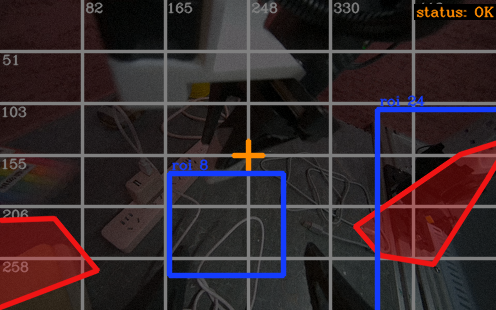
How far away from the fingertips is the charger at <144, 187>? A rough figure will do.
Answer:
Around 20cm.
